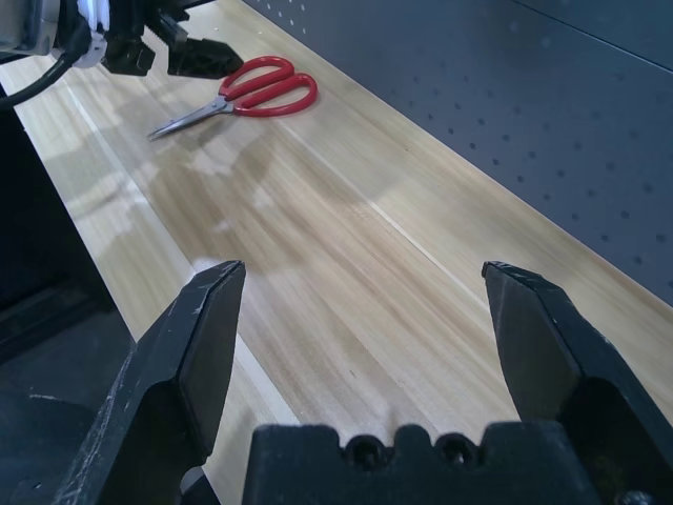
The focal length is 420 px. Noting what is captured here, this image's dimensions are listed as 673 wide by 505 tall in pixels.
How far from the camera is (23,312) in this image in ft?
2.715

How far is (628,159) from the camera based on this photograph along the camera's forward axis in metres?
0.241

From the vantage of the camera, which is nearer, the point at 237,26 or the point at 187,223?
the point at 187,223

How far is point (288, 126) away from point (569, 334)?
33.1 cm

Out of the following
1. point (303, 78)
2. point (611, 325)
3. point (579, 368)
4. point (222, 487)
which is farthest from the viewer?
point (303, 78)

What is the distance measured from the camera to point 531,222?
30.4cm

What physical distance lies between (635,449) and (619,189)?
0.234 meters

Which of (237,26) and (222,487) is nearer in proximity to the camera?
(222,487)

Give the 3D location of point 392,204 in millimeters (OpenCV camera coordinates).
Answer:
(46, -35, 317)

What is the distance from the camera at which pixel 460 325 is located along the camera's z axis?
0.836 feet

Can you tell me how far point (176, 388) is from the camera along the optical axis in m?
0.078

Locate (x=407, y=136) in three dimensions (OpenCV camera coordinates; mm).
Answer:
(65, -100, 365)

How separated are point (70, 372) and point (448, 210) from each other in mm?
835

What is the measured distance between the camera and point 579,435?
81mm

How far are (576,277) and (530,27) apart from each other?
15.9 cm

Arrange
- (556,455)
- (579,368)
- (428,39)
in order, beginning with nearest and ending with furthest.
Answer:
(556,455) → (579,368) → (428,39)

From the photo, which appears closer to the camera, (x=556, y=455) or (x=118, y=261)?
(x=556, y=455)

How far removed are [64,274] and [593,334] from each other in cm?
107.6

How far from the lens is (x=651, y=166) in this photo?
0.233 m

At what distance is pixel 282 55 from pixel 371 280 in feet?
0.971

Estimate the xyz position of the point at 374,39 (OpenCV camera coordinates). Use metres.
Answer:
(0.037, -0.184, 0.363)

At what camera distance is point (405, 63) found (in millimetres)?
348

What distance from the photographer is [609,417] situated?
0.074 m
